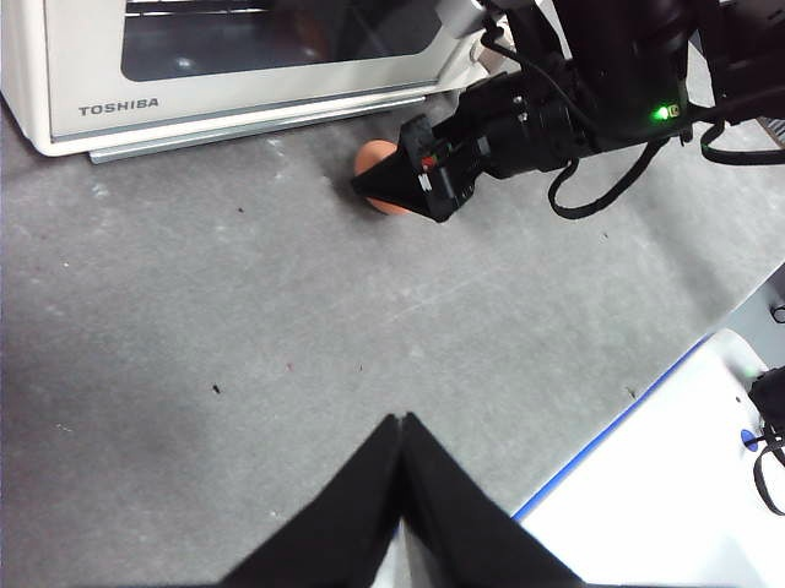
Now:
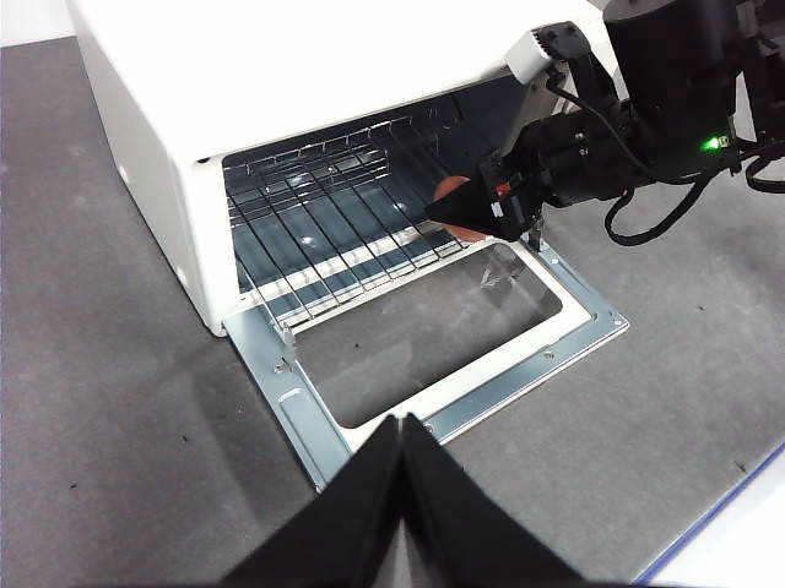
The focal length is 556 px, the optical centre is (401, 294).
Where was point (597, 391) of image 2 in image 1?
[507, 302]
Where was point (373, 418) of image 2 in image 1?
[255, 298]
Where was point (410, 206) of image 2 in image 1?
hidden
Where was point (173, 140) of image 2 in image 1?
out of view
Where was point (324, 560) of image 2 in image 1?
on the gripper
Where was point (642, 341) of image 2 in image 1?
[552, 258]
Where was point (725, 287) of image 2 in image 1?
[628, 219]
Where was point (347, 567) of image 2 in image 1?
on the gripper
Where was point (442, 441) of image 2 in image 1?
[346, 330]
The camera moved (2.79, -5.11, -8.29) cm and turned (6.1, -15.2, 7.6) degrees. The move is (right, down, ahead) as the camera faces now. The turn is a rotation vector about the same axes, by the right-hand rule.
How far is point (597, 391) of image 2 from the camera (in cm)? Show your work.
Match in image 1: (507, 302)
Lens distortion: small
Without the rotation = (507, 302) rotated by (-6.1, 15.2, -7.6) degrees = (677, 339)
Disparity in x = 677 − 597 = 80 px
Pixels from centre = 677 − 401 = 276 px
Depth = (focal length × move right − pixels from centre × move ahead) ÷ disparity = (556 × 2.79 − 276 × (-8.29)) ÷ 80 = (1551.24 − (-2288.04)) ÷ 80 = 3839.28 ÷ 80 = 48.0 cm
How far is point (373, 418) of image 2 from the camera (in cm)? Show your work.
Match in image 1: (255, 298)
Lens distortion: small
Without the rotation = (255, 298) rotated by (-6.1, 15.2, -7.6) degrees = (411, 366)
Disparity in y = 366 − 418 = -52 px
Pixels from centre = 366 − 294 = 72 px
Depth = (focal length × move down − pixels from centre × move ahead) ÷ disparity = (556 × (-5.11) − 72 × (-8.29)) ÷ (-52) = (-2841.16 − (-596.88)) ÷ (-52) = -2244.28 ÷ (-52) = 43.2 cm
